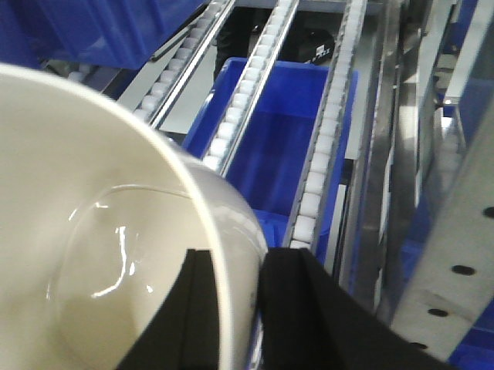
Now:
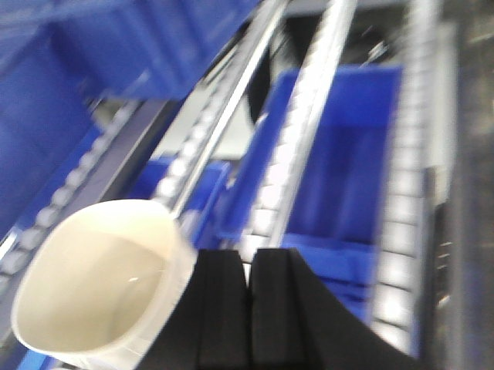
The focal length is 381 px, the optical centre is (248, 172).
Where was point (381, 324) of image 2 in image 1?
hidden
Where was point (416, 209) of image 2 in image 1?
[323, 183]
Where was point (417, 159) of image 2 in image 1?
[331, 145]
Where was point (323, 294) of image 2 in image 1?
on the gripper
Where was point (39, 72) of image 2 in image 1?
out of view
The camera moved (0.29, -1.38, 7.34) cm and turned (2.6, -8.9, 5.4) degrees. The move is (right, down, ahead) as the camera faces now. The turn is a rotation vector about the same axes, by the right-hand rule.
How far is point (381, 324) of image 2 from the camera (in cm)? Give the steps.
In image 1: hidden, so can't triangulate
Depth ≈ 32.3 cm
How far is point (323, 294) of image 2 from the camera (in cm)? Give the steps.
In image 1: it moves with the camera, so can't triangulate
Depth ≈ 8.8 cm
